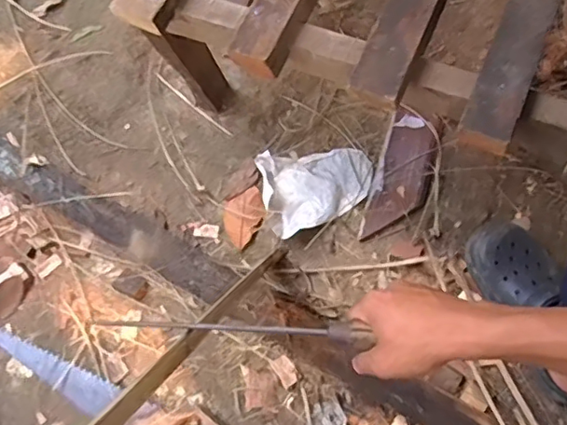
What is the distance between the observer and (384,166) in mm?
912

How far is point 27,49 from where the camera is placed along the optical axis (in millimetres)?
1146

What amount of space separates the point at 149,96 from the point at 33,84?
220 mm

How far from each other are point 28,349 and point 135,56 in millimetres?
530

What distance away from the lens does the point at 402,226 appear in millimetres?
875

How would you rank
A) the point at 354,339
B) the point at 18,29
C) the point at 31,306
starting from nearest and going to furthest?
the point at 354,339
the point at 31,306
the point at 18,29

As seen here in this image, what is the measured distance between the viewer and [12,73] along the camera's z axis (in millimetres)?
1143

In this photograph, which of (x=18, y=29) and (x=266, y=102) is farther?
(x=18, y=29)

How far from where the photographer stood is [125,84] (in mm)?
1088

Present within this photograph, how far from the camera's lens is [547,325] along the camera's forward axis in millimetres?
382

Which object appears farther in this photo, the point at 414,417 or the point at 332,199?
the point at 332,199

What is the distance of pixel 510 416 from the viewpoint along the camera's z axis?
0.773 meters

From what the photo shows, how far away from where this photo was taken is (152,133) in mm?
1042

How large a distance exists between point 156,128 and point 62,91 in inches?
7.99

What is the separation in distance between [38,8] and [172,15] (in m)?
0.546

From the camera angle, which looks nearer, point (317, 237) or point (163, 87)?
point (317, 237)

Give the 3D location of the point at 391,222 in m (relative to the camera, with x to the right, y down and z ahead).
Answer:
(0.175, 0.015, 0.882)

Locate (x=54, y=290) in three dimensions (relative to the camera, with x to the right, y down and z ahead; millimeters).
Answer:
(-346, 119, 984)

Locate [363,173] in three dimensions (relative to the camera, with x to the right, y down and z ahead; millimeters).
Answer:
(136, -65, 922)

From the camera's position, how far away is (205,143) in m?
1.013

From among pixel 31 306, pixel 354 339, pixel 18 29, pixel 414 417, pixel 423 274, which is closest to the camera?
pixel 354 339

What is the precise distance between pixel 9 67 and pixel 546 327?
3.552ft

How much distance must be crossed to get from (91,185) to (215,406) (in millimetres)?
431
